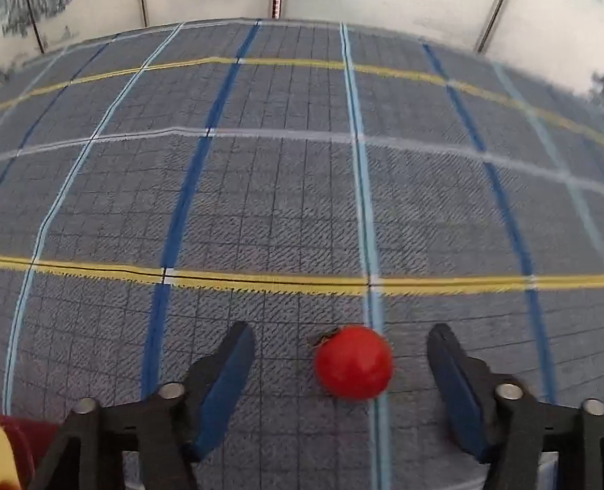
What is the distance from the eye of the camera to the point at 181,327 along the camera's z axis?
14.1 centimetres

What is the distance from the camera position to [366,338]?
0.117m

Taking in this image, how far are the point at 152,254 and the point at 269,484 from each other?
126 mm

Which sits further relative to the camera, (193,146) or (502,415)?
(193,146)

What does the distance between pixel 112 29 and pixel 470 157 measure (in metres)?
1.113

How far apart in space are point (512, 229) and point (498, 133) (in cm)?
11.2

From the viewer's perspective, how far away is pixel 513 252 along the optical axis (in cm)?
17.0

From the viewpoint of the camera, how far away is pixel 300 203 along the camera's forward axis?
17.9cm

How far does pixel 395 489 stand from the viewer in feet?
0.347

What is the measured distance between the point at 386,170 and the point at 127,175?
0.172 metres

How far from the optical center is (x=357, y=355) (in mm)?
114

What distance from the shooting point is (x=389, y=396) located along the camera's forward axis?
0.422 feet

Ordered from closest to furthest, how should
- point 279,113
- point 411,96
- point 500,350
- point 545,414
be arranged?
point 545,414 < point 500,350 < point 279,113 < point 411,96

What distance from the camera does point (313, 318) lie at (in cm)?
14.7

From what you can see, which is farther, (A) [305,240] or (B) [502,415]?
(A) [305,240]

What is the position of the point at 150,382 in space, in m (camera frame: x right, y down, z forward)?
(-0.072, 0.063, 0.126)

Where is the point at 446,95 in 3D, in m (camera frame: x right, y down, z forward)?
(0.134, -0.143, 0.256)
